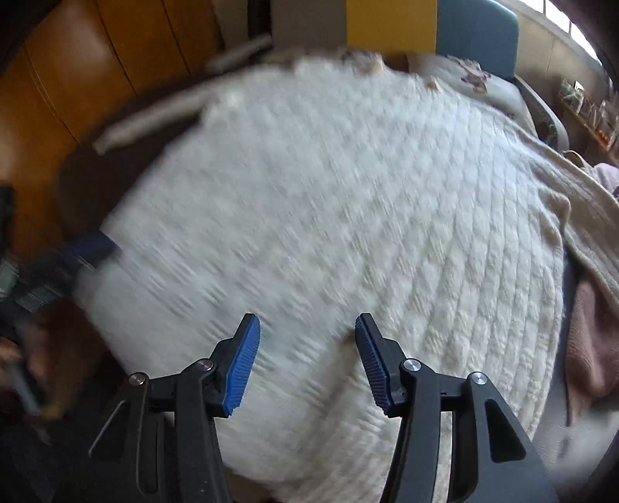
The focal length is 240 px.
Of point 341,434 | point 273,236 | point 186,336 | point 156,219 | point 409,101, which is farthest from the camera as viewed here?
point 409,101

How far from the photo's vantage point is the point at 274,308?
141mm

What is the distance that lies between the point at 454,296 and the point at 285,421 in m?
0.127

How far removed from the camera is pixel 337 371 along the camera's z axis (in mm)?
119

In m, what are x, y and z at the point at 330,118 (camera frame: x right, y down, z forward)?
(0.029, -0.159, 0.235)

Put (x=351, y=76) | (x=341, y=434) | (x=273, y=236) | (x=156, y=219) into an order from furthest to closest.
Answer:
(x=351, y=76), (x=156, y=219), (x=273, y=236), (x=341, y=434)

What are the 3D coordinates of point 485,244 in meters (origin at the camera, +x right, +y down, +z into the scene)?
(0.138, -0.011, 0.144)

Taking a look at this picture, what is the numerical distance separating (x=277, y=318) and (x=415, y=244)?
4.06 inches

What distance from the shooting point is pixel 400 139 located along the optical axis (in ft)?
0.680

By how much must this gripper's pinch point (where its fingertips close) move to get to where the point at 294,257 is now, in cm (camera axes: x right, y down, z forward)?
(-0.8, -3.8, 2.7)

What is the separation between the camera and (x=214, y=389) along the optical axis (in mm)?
69

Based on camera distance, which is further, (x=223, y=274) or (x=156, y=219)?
(x=156, y=219)

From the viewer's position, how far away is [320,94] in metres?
0.270

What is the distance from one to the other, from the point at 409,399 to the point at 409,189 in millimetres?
160

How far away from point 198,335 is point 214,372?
0.237ft

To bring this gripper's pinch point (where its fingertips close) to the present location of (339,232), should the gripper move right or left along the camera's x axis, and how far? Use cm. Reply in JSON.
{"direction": "right", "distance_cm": 2.3}

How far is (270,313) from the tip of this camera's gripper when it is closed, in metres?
0.024

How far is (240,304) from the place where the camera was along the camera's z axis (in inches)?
5.67

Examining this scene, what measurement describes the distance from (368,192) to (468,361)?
141 millimetres

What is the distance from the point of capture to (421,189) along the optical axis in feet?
0.569

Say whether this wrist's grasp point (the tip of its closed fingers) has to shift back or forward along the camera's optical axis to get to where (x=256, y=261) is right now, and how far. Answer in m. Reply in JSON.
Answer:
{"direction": "forward", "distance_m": 0.028}

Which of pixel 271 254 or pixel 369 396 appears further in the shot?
pixel 271 254

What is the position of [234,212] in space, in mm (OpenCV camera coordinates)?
(-56, -37, 181)

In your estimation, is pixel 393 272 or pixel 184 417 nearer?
pixel 184 417

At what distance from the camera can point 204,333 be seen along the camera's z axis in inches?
5.38

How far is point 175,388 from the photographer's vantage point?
0.222 feet
